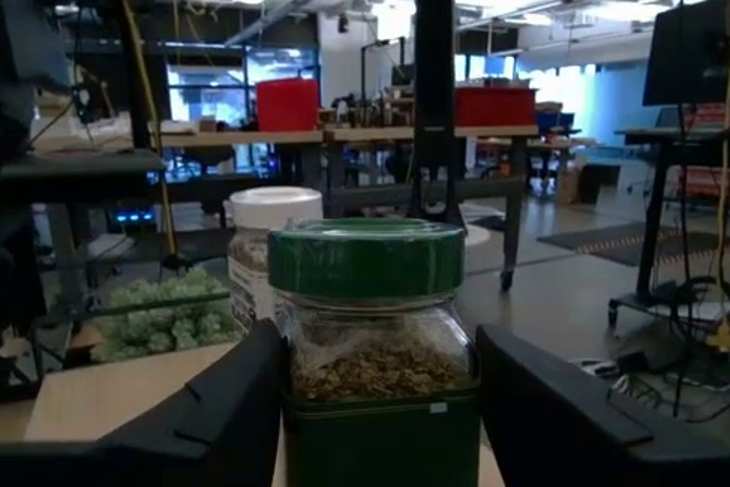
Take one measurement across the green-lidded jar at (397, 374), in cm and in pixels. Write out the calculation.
True size ≈ 3.8 cm
Edges: (284, 384), (477, 368)
Size in pixels = √((477 − 284)² + (384 − 368)²) = 194 px
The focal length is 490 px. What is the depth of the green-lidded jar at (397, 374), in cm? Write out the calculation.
Distance = focal length × true size / size in pixels = 490 × 3.8 / 194 = 9.6 cm
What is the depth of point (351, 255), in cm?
8.8
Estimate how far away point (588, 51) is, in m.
4.97
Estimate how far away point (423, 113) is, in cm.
135.3
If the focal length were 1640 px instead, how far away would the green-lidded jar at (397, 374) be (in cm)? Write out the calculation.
Distance = focal length × true size / size in pixels = 1640 × 3.8 / 194 = 32.1 cm
